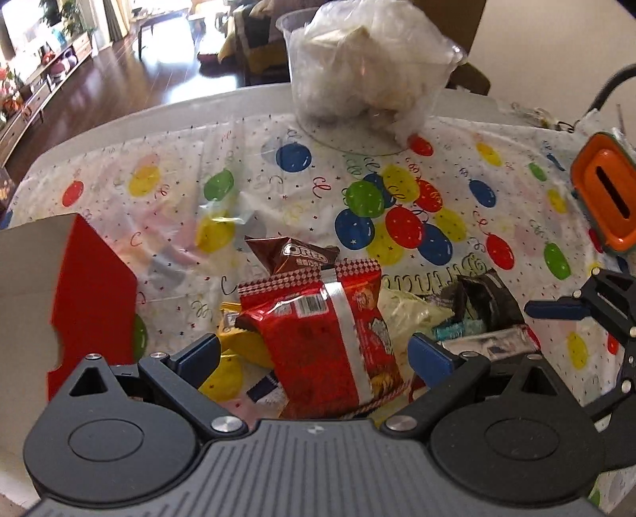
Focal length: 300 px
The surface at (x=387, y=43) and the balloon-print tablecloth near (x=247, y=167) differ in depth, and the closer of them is the surface at (x=387, y=43).
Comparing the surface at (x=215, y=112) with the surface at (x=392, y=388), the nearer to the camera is the surface at (x=392, y=388).
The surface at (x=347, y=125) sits 36.4 cm from the camera.
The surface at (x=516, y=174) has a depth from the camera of 37.0 cm.
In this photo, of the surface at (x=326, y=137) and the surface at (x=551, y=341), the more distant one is the surface at (x=326, y=137).
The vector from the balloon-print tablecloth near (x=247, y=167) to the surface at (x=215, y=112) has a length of 14.7 cm.
